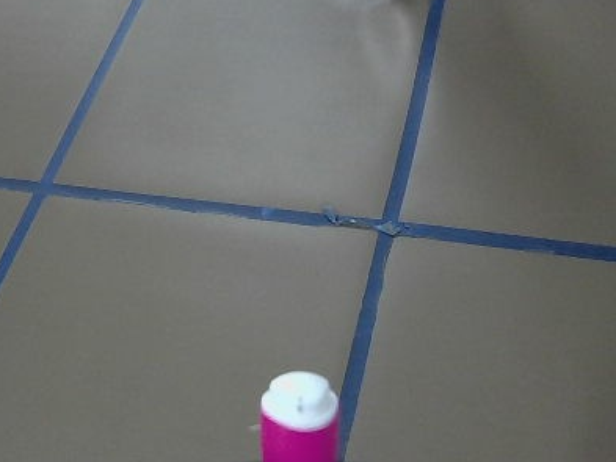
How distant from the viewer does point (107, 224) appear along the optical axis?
0.479m

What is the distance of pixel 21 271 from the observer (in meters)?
0.468

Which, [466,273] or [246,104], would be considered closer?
[466,273]

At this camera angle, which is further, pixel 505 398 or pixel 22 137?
pixel 22 137

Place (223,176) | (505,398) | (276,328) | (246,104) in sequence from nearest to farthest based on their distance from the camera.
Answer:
(505,398) → (276,328) → (223,176) → (246,104)

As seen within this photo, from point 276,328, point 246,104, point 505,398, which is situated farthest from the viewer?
point 246,104

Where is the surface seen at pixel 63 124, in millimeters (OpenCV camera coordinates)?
(-184, -80, 538)

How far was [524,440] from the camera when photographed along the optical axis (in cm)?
36.7

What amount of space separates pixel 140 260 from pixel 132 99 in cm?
14.6

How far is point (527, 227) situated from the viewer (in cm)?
43.4

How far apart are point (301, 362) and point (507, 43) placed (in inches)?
10.56

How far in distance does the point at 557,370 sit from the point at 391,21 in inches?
11.18

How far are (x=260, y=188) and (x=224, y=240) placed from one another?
4.4 centimetres

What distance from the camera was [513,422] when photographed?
37.3cm

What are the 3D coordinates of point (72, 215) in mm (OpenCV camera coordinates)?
(-161, -11, 488)

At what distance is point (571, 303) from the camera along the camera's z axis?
0.405 meters

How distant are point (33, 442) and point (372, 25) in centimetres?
36.7

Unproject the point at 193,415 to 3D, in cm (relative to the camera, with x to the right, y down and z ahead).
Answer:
(-6.3, 10.2, 39.6)

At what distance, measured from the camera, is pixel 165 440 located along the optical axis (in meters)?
0.390

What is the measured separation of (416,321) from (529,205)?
0.100 meters

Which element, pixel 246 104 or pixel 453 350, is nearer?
pixel 453 350

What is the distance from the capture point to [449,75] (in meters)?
0.507

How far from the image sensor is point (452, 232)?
44.0 cm
